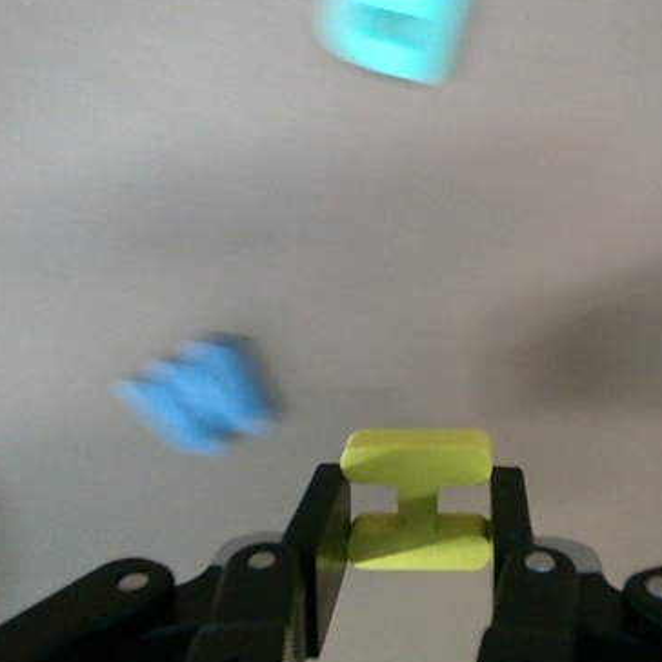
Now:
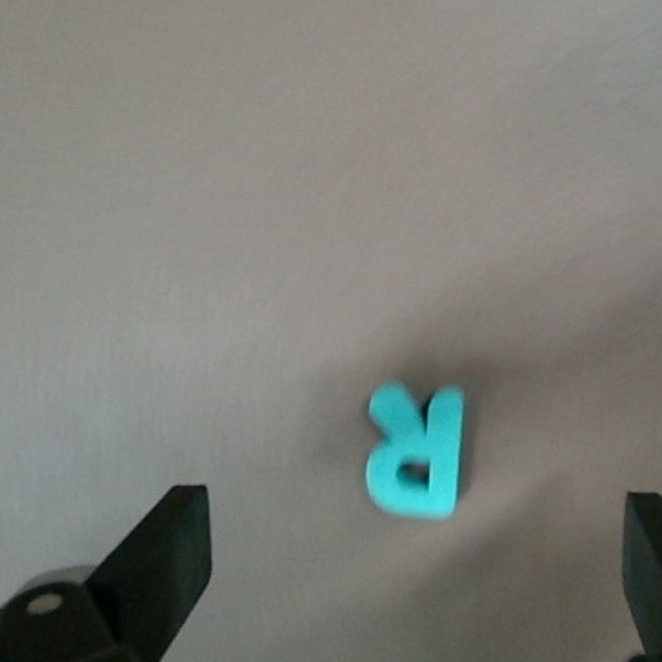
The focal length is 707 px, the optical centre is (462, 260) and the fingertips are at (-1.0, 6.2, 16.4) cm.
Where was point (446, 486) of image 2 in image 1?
[426, 49]
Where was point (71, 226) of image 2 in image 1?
out of view
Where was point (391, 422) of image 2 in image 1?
out of view
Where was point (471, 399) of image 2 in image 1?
out of view
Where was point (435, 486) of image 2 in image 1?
[415, 46]
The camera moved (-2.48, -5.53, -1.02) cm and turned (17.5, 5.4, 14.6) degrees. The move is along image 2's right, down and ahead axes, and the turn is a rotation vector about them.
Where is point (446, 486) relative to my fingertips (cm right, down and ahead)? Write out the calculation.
Match in image 1: (426, 49)
Lens distortion: small
Corrected for the turn = (426, 49) rotated by (-17.5, -5.4, -14.6) degrees = (338, 291)
Shift in y = 291 - 486 = -195 px
Pixels from centre = 291 - 260 = 31 px
Depth = (focal length * move down - pixels from centre * move ahead) / shift = (707 * (-5.53) - 31 * (-1.02)) / (-195) = (-3909.71 - (-31.62)) / (-195) = -3878.09 / (-195) = 19.9 cm
Right of the camera = (x - centre x) * depth / focal length = (446 - 462) * 19.9 / 707 = -0.5 cm
Down from the camera = (y - centre y) * depth / focal length = (486 - 260) * 19.9 / 707 = 6.4 cm
Offset = (right, down, depth) - fingertips = (-0.5, 6.4, 19.9) - (-1.0, 6.2, 16.4) = (0.5, 0.2, 3.5) cm
Would closing now pinch that exact spot? no
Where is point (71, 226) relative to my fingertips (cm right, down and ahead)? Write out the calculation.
Match in image 1: out of view, so can't triangulate
Depth by eye ≈ 20.1 cm
Right of the camera = (x - centre x) * depth / focal length = (71 - 462) * 20.1 / 707 = -11.1 cm
Down from the camera = (y - centre y) * depth / focal length = (226 - 260) * 20.1 / 707 = -1.0 cm
Offset = (right, down, depth) - fingertips = (-11.1, -1.0, 20.1) - (-1.0, 6.2, 16.4) = (-10.1, -7.2, 3.7) cm
Would closing now pinch that exact spot? no
